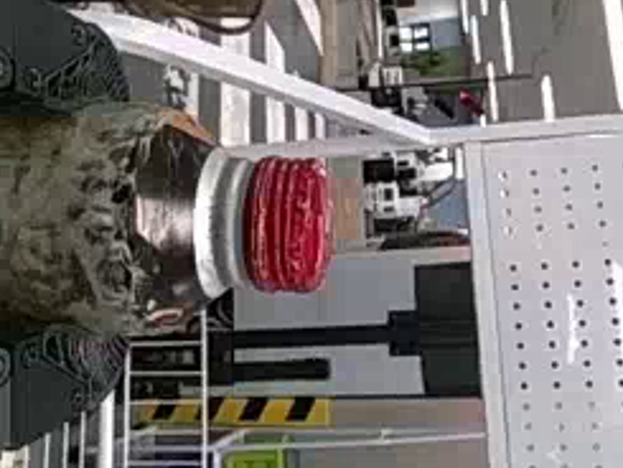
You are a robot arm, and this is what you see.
I want to know how far pixel [448, 370] is from the camera.
[A] 136.2 cm
[B] 69.1 cm
[C] 97.0 cm

A

Can you tell me which is farther away, pixel [280, 451] or pixel [298, 97]?
[A] pixel [298, 97]
[B] pixel [280, 451]

B

How far do you reckon pixel [230, 342] is from pixel [527, 456]?
[A] 22.7 cm
[B] 10.5 cm
[C] 107.4 cm
[D] 49.4 cm

C

how far away is pixel [553, 454] from the camera in this shot
[A] 43.3 cm
[B] 30.3 cm
[C] 21.3 cm
[D] 14.9 cm

A

How far off is pixel [280, 451] from pixel [553, 454]?
[A] 270.1 cm
[B] 79.6 cm
[C] 43.2 cm
[D] 146.6 cm

D

How far into the scene is pixel [507, 227], counting from the camera?
[A] 23.8 cm
[B] 46.2 cm
[C] 12.2 cm
[D] 89.8 cm

B

From the camera, how far is pixel [527, 456]?
[A] 43.7 cm
[B] 27.9 cm

A

